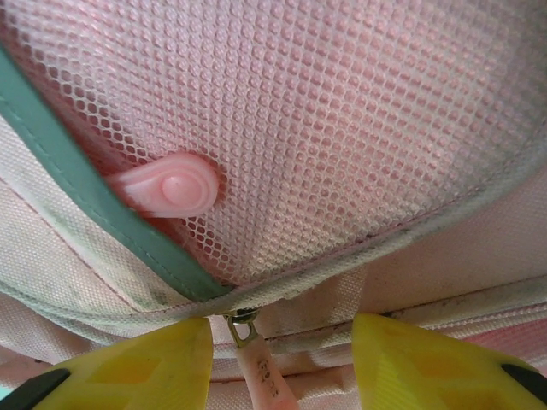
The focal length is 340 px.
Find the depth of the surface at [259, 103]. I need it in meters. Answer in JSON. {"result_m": 0.064}
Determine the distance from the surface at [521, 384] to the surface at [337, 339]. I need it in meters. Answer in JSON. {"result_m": 0.049}
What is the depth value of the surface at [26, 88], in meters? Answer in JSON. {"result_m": 0.063}
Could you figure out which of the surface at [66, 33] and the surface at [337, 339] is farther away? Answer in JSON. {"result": "surface at [337, 339]"}
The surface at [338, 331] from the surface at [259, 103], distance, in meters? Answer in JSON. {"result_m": 0.069}
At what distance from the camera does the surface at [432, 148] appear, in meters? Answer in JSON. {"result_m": 0.067}
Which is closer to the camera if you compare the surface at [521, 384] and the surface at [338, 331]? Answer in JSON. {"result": "surface at [521, 384]"}
